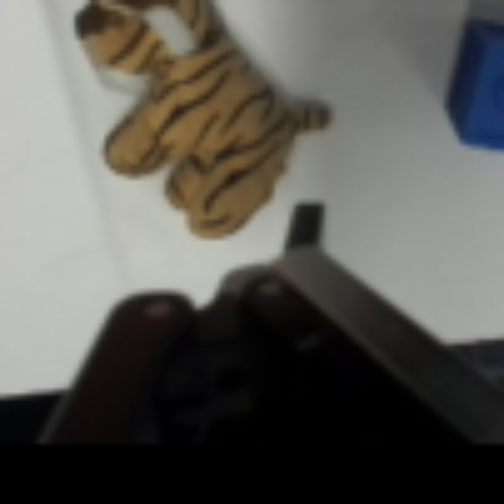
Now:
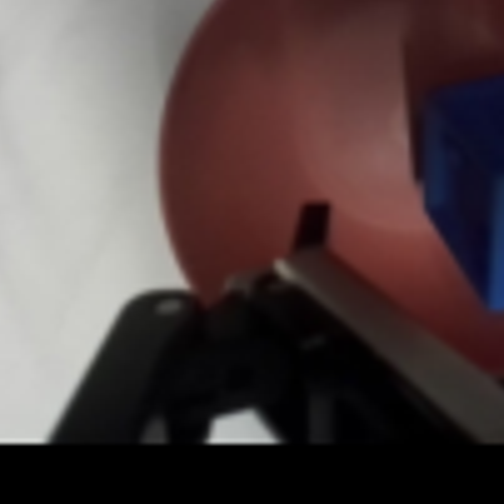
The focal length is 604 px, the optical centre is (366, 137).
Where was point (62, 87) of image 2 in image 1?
out of view
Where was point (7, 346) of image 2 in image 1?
out of view
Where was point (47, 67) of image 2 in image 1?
out of view
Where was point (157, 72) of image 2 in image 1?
out of view
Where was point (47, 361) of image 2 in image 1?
out of view
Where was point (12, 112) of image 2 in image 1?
out of view
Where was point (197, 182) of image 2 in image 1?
out of view
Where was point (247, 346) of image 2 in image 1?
on the gripper
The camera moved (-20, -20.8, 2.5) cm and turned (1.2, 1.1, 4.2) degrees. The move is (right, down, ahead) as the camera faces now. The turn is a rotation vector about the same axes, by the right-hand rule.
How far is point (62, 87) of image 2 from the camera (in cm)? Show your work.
Match in image 1: out of view, so can't triangulate
Depth by eye ≈ 22.8 cm
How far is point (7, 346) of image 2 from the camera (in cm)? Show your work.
Match in image 1: out of view, so can't triangulate
Depth by eye ≈ 25.8 cm
